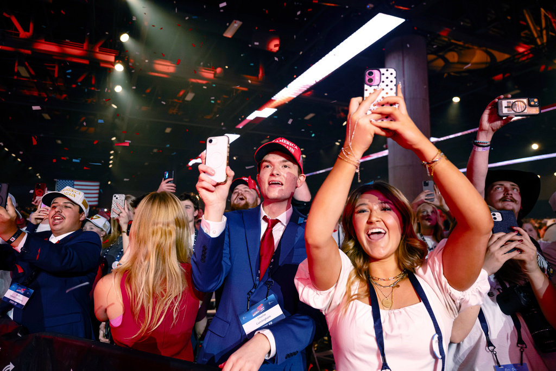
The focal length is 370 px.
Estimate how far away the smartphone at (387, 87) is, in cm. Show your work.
Opposite edges: (369, 68), (369, 114)
True size parallel to the image plane ≈ 11.0 cm
Size in the image = 114 − 68 = 46 px
Distance = focal length × true size ÷ size in the image = 370 × 11.0 ÷ 46 = 88.5 cm
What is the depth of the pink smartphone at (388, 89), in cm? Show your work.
Opposite edges: (370, 68), (370, 113)
True size parallel to the image plane ≈ 10.8 cm
Size in the image = 113 − 68 = 45 px
Distance = focal length × true size ÷ size in the image = 370 × 10.8 ÷ 45 = 88.8 cm
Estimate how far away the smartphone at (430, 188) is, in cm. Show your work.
Opposite edges: (428, 180), (428, 201)
True size parallel to the image plane ≈ 14.8 cm
Size in the image = 201 − 180 = 21 px
Distance = focal length × true size ÷ size in the image = 370 × 14.8 ÷ 21 = 260.8 cm
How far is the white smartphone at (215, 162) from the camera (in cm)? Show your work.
Opposite edges: (220, 136), (217, 183)
True size parallel to the image plane ≈ 14.5 cm
Size in the image = √((220 − 217)² + (183 − 136)²) = 47 px
Distance = focal length × true size ÷ size in the image = 370 × 14.5 ÷ 47 = 114.1 cm
